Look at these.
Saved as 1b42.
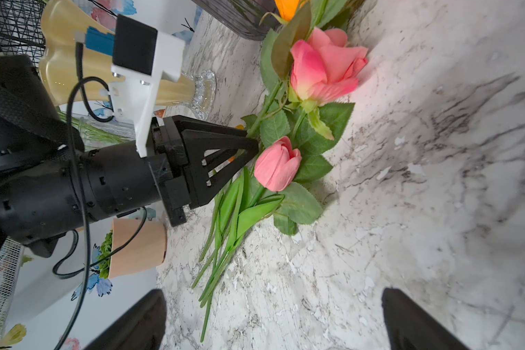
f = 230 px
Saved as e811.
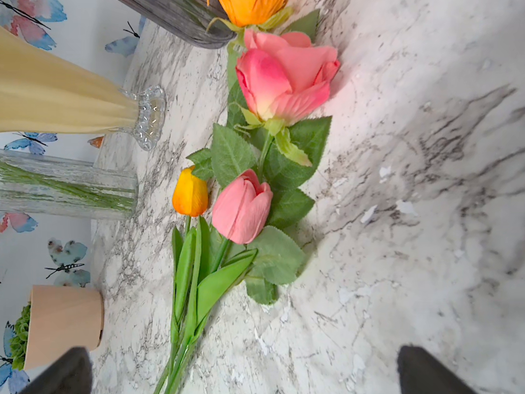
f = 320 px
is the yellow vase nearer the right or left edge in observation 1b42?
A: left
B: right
A
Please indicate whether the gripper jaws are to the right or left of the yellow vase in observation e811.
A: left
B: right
B
